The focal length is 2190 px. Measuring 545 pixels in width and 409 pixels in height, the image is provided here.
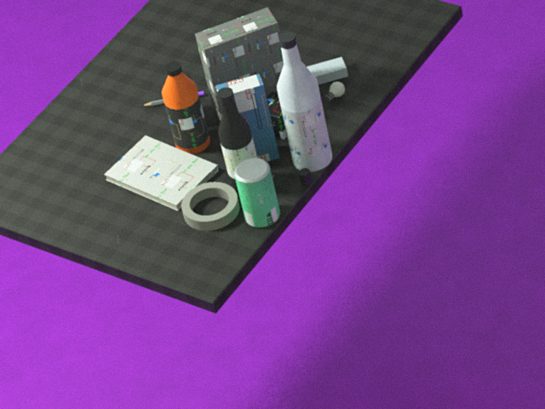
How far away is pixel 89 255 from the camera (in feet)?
13.457

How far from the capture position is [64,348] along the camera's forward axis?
5074 mm

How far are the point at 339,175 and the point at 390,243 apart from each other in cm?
28.0

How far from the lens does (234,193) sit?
4.121 m

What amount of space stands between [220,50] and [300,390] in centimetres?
99.0

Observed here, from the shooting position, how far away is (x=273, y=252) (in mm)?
5189

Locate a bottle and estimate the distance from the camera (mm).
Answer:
[302, 110], 4061 mm

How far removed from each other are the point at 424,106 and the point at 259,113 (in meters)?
1.411

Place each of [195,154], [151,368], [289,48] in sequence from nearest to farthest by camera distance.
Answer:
[289,48], [195,154], [151,368]

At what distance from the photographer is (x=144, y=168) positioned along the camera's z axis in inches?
166.59

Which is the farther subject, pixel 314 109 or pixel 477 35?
pixel 477 35

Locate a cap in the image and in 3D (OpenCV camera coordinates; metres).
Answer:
(305, 176), at (0.062, -0.052, 4.122)

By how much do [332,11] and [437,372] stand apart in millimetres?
863

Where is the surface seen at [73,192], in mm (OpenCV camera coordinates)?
(-384, -24, 4239)

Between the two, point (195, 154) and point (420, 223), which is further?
point (420, 223)

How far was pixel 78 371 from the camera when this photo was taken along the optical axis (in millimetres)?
5014

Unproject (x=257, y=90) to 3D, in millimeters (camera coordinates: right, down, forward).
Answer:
(-28, -212, 4090)

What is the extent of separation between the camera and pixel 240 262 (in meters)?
4.018

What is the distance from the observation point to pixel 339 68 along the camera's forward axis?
4.337 meters
